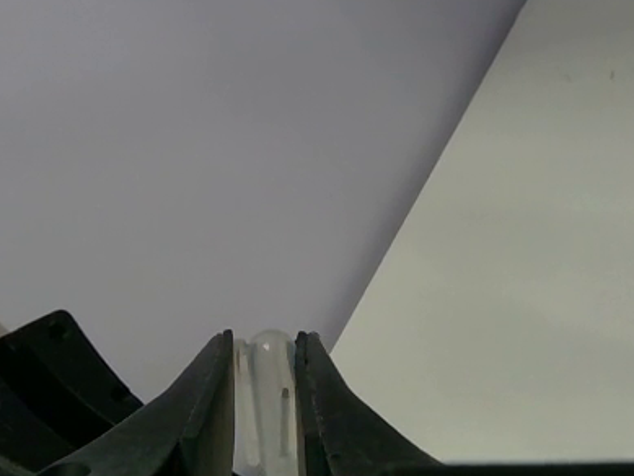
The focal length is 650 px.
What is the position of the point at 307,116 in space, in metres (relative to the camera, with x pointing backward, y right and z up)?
(-0.655, -0.010, 0.122)

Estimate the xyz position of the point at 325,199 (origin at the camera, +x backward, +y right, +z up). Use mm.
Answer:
(-674, 8, 39)

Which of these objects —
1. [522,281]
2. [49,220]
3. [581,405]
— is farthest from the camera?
[49,220]

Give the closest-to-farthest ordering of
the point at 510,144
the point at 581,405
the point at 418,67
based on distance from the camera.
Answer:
the point at 581,405 → the point at 510,144 → the point at 418,67

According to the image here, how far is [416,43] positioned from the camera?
69.0 centimetres

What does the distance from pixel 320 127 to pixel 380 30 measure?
0.119 meters

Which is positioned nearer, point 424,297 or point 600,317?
point 600,317

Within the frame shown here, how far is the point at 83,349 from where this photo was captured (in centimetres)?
22.3

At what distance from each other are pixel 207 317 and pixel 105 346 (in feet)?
0.338

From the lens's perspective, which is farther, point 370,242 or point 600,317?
point 370,242

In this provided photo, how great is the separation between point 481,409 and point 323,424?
1.341 feet

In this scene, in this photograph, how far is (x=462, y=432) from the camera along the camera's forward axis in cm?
47.5

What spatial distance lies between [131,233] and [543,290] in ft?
1.200

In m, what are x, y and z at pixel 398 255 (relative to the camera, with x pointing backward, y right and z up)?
(-0.666, 0.083, -0.018)

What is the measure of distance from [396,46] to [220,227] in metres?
0.263

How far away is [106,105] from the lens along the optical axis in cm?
57.9

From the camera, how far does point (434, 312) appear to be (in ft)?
1.876

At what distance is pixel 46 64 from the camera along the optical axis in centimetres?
55.5

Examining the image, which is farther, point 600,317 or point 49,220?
point 49,220

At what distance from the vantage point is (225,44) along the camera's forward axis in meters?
0.613

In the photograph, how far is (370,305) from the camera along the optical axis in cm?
65.9

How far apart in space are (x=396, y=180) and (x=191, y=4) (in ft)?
0.901

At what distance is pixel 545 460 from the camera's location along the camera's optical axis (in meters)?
0.408
